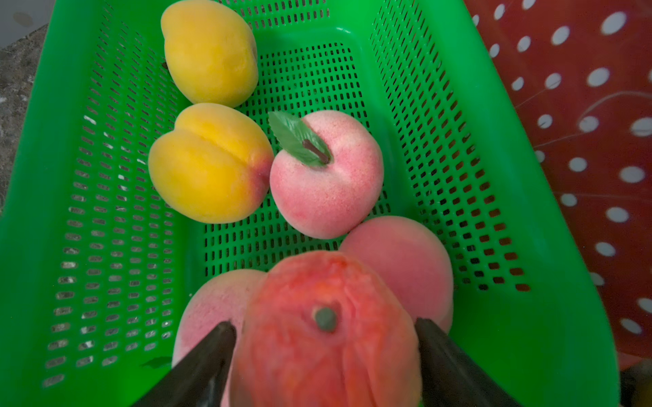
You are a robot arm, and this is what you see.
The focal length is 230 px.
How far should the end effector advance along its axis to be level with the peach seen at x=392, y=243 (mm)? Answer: roughly 41 mm
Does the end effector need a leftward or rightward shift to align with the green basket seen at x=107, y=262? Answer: left
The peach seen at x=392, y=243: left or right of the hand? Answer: right
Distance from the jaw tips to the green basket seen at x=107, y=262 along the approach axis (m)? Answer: roughly 0.046 m
